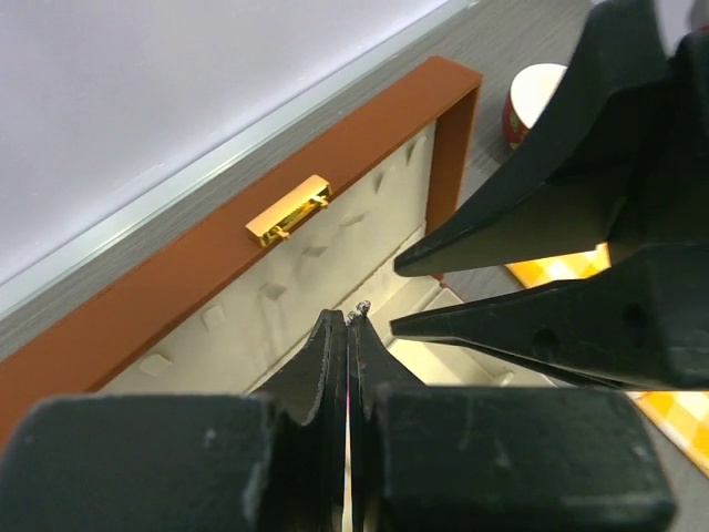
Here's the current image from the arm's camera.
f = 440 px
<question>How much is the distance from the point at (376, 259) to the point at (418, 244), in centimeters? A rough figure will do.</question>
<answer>10 centimeters</answer>
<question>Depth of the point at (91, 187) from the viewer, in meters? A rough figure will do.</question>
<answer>0.36 meters</answer>
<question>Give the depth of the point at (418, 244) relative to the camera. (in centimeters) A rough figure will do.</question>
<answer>17 centimeters</answer>
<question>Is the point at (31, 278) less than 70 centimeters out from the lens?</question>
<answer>Yep</answer>
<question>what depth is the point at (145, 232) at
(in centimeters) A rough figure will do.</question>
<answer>38 centimeters</answer>
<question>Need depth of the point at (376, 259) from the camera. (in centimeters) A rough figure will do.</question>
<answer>27 centimeters</answer>
